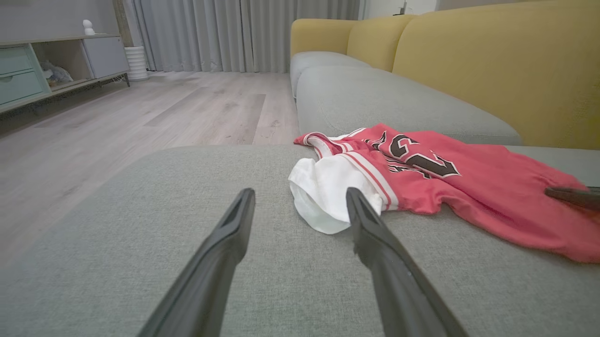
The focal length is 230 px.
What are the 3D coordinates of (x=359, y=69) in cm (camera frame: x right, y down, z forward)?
(31.8, -58.0, 121.1)

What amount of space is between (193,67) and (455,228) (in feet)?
12.27

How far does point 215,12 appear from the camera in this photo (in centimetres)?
286.7

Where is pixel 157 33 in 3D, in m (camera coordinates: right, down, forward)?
(-1.866, -1.902, 2.915)

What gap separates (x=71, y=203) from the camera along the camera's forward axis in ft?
2.55

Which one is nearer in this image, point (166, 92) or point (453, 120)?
point (453, 120)

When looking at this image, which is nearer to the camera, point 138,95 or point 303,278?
point 303,278

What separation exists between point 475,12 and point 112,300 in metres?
1.28

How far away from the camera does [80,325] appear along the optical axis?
143mm

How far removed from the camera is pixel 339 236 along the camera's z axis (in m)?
0.20

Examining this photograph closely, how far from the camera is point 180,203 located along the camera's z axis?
24.3 centimetres

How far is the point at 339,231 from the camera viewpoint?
0.669 ft

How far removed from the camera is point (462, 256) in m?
0.18

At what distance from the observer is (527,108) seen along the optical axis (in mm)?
617

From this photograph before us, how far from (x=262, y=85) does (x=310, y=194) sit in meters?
2.58

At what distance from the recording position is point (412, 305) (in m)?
0.06

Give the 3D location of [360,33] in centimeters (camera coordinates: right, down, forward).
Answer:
(53.8, -128.8, 199.9)

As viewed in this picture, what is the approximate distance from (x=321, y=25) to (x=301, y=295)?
275.0 centimetres

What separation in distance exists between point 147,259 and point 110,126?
1656 millimetres

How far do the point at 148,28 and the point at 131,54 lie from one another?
0.80m

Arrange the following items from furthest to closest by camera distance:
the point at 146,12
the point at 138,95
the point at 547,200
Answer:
1. the point at 146,12
2. the point at 138,95
3. the point at 547,200

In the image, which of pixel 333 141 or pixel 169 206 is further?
pixel 333 141

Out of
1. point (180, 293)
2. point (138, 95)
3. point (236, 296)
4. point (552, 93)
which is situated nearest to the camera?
point (180, 293)
